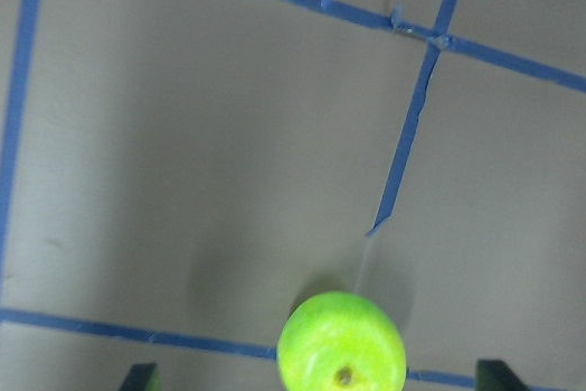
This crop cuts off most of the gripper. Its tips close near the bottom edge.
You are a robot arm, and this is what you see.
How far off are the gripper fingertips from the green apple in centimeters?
17.5 cm

